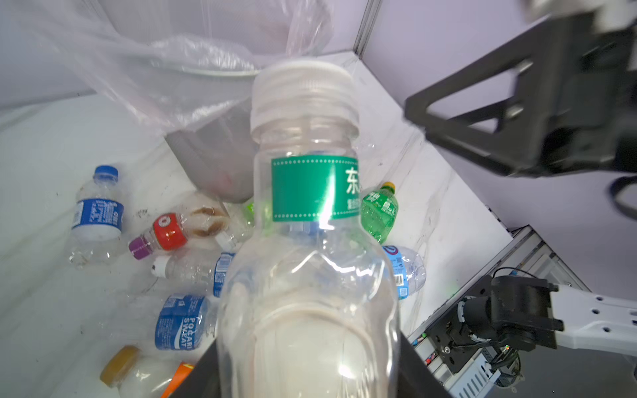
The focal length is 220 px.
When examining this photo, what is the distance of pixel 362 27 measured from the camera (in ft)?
2.47

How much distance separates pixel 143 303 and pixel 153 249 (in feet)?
0.25

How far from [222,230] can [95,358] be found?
221 millimetres

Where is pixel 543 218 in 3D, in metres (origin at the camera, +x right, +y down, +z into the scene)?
(0.553, 0.051, 0.533)

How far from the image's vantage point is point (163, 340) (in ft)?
0.92

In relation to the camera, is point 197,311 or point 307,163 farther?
point 197,311

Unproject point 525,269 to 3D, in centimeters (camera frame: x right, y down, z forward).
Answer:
(48.0, 15.5, 50.3)

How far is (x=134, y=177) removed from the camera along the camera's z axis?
42.5 cm

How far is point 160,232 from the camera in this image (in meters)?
0.34

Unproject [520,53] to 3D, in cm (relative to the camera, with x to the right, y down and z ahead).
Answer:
(10.8, -6.9, 11.6)

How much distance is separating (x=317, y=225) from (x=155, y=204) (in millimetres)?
448

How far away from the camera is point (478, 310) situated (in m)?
0.37

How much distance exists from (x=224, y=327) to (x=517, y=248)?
0.69 metres

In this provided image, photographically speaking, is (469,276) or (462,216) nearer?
(469,276)

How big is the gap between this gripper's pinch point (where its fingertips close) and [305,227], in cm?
4.9

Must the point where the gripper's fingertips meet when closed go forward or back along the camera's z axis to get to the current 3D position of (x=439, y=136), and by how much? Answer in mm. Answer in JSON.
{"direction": "forward", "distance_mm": 55}

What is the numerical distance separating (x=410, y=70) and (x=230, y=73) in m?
0.67

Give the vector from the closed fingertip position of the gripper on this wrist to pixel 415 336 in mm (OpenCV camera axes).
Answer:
(182, 181, 300)

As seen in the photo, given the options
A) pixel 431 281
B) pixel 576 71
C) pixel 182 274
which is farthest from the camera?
pixel 431 281

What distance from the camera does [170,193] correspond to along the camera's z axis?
424 mm

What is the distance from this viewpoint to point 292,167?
0.07 m

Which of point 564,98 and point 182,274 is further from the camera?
point 182,274

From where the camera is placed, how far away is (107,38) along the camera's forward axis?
0.17 meters

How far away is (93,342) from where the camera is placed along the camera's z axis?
0.31 meters

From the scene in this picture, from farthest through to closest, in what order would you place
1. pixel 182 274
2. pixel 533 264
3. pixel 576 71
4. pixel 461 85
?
pixel 533 264 > pixel 182 274 > pixel 461 85 > pixel 576 71

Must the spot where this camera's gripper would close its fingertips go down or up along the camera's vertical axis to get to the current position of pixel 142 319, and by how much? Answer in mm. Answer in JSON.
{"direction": "down", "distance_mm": 121}

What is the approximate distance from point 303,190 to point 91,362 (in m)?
0.43
